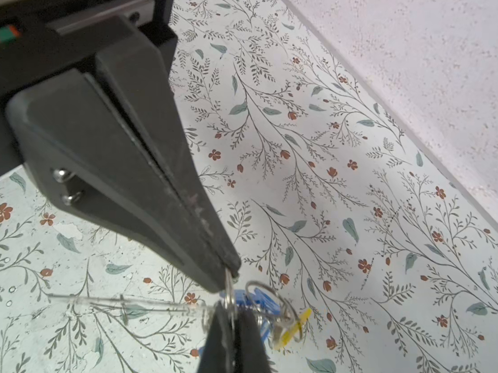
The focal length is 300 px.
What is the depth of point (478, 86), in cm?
45.4
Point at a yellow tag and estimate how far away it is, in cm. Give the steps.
Location: (281, 344)
Endpoints: (275, 349), (311, 312)
Apparent size = √((311 - 275)² + (349 - 312)²) = 52 px
True size ≈ 5.4 cm
Distance from the camera = focal length × true size / apparent size = 300 × 5.4 / 52 = 31.2 cm
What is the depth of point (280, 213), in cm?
39.3
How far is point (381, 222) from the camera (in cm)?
41.9
